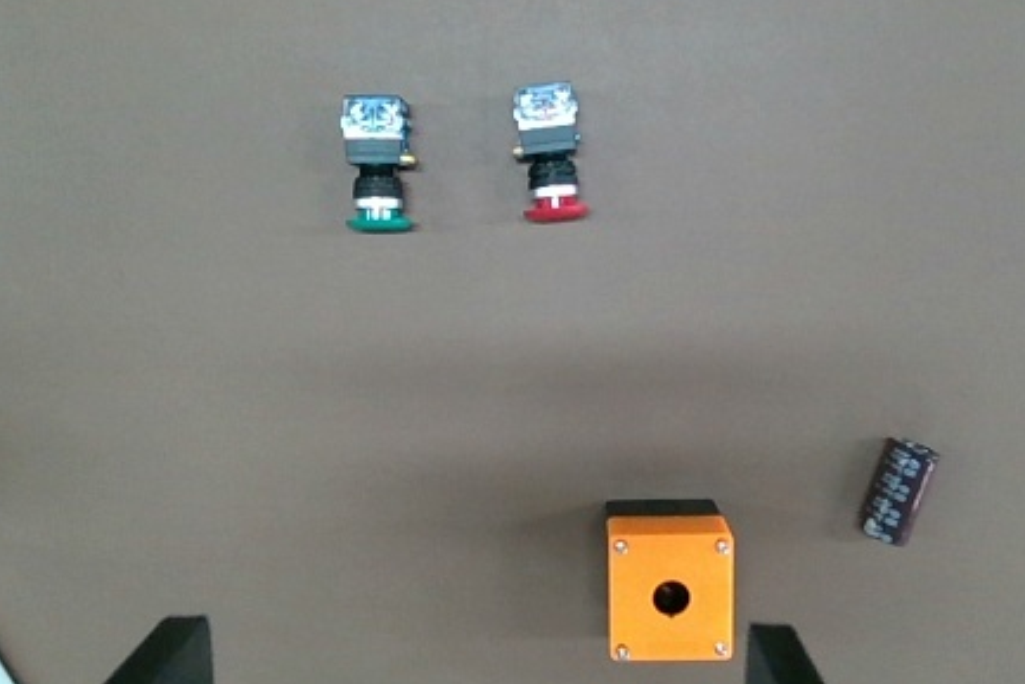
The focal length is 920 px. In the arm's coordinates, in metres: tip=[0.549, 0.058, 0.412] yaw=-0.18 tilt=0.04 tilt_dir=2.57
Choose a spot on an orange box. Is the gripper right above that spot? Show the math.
Orange box: at (671, 547)
Going straight down, the gripper lands at: (548, 341)
Gap right in the picture ≈ 0.072 m
Gap up in the picture ≈ -0.114 m
Picture right, in the arm's axes = (cos(yaw), sin(yaw)) = (cos(-0.18), sin(-0.18)) = (0.984, -0.179)
Picture up, in the arm's axes = (-sin(yaw), cos(yaw)) = (0.179, 0.984)
Move = gap right × picture right + gap up × picture up = 0.072 × (0.984, -0.179) + (-0.114) × (0.179, 0.984) = (0.050, -0.125) m
Target = tip + move = (0.549, 0.058) + (0.050, -0.125) = (0.599, -0.067) m
Distance to move = √(0.050² + (-0.125)²) = 0.135 m
Lined up (within 0.02 m)? 0.135 ≥ 0.02, so no
